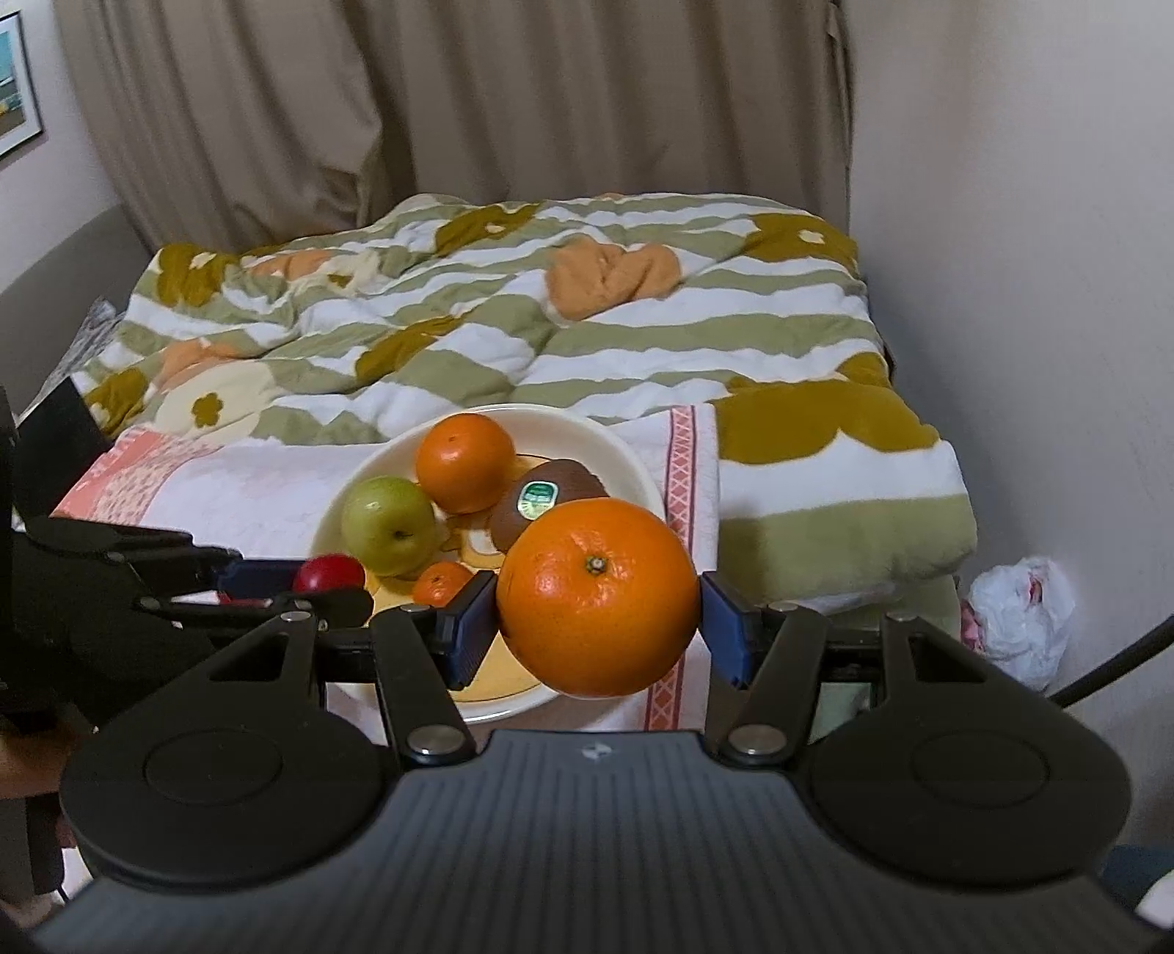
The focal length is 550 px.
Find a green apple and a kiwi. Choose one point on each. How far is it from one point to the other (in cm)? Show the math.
Green apple: at (389, 521), depth ≈ 26.7 cm
Kiwi: at (556, 481), depth ≈ 27.4 cm
Offset in the image plane ≈ 8.9 cm
Depth offset = 27.4 − 26.7 = 0.7 cm
Total distance = √(offset in the image plane² + depth offset²) = √(8.9² + 0.7²) = 8.9 cm
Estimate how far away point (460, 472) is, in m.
0.30
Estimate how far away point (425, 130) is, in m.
1.18
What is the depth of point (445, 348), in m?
0.72
